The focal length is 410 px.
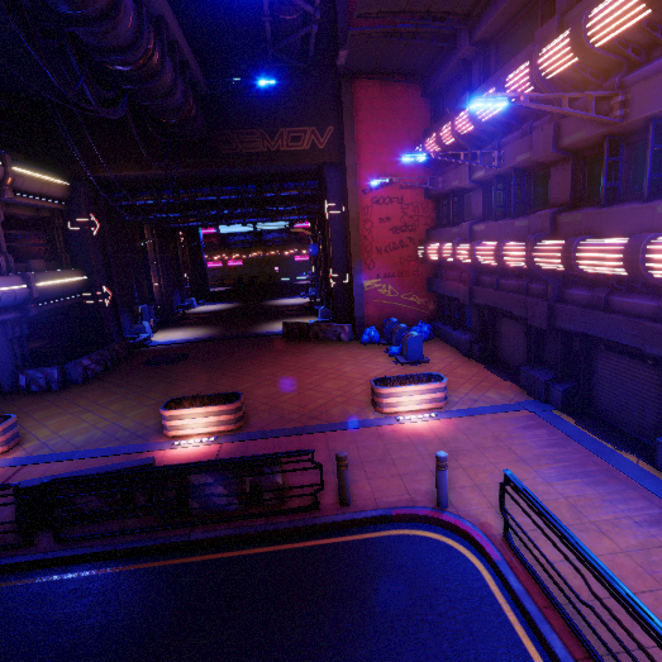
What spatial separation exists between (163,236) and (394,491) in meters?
33.3

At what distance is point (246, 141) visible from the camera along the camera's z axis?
20585 mm

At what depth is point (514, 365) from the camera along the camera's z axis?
14618 mm

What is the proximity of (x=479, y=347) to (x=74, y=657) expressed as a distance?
14.6 m

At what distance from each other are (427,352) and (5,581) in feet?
50.0

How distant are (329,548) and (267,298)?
36598 millimetres

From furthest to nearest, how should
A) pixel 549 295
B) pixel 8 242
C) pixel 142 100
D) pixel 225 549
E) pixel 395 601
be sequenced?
pixel 8 242 > pixel 142 100 > pixel 549 295 > pixel 225 549 > pixel 395 601

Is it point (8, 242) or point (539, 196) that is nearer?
point (539, 196)

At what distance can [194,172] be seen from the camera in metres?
21.7

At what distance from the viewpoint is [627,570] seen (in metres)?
6.05

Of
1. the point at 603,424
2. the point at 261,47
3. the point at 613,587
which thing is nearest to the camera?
the point at 613,587

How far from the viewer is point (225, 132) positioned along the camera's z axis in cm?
2044

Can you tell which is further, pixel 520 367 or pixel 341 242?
pixel 341 242

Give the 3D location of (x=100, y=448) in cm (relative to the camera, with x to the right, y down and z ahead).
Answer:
(-624, 318, 1104)

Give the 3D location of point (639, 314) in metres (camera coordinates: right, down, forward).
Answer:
(6.69, -0.37, 8.77)

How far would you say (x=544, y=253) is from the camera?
1045 centimetres

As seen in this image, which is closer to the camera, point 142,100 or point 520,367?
point 520,367

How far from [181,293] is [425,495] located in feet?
116

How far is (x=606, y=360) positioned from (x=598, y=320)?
4.30 feet

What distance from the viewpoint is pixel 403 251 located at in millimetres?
20651

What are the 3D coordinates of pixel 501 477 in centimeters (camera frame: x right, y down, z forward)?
(357, 305, 851)

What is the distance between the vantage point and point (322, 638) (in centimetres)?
555

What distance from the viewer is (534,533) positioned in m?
6.90
